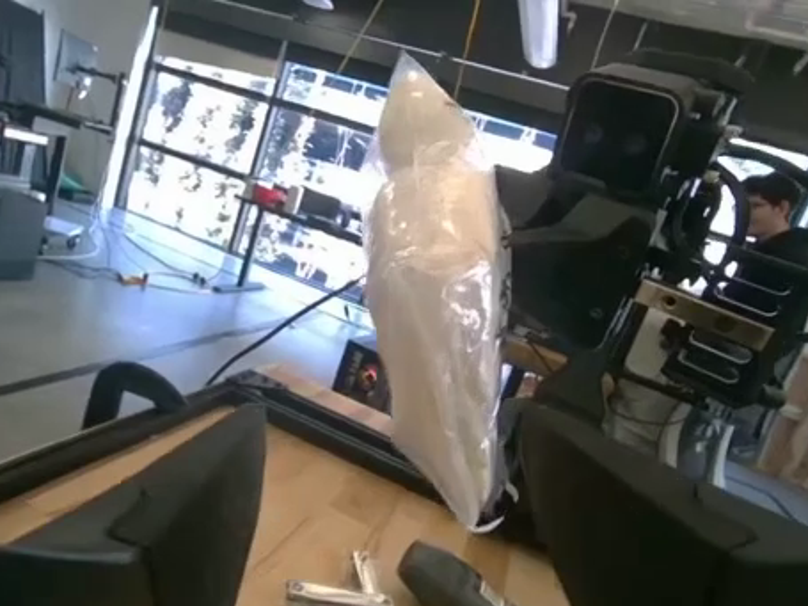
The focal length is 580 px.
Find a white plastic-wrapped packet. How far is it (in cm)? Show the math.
Pixel: (432, 224)
Opposite edges: (368, 291), (501, 291)
Size in the image = 501 - 368 = 133 px
Actual size ≈ 3.0 cm
Distance from the camera = focal length * actual size / size in the image = 580 * 3.0 / 133 = 13.1 cm
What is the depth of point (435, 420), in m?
0.132
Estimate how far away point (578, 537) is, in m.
0.086
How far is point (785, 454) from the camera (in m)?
3.831
